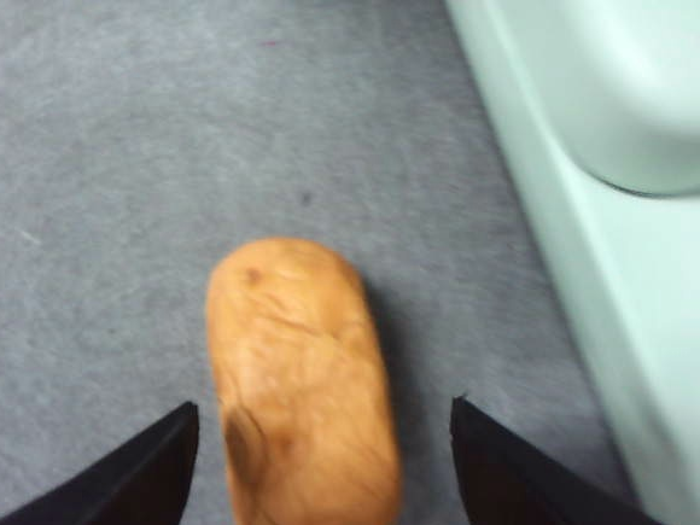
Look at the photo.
(1) Is the potato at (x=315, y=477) on the gripper's line, within 0.041 m? (Y/N)
Solution: Y
